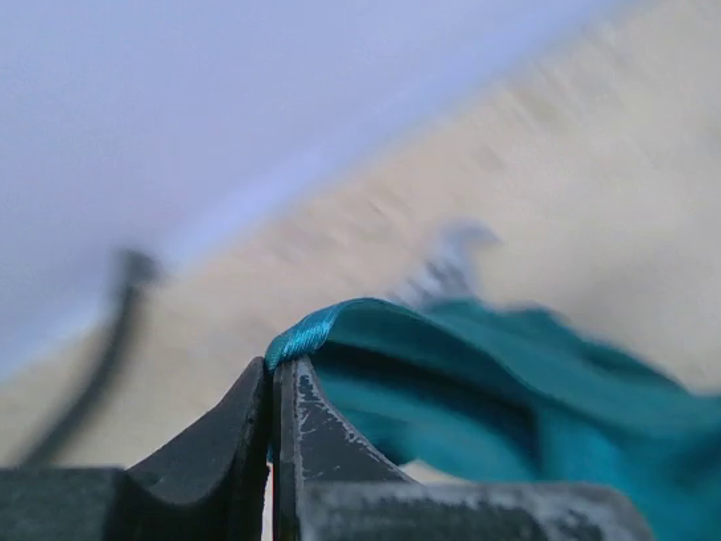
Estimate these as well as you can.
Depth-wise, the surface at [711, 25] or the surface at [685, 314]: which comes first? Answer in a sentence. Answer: That's the surface at [685, 314].
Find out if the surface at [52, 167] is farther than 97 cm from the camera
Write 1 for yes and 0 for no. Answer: 0
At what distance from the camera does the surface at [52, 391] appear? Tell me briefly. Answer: Roughly 49.7 cm.
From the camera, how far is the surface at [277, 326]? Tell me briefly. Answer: Estimated at 50.7 cm.
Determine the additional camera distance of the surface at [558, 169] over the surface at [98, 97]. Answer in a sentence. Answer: The surface at [558, 169] is 17.7 cm farther back.
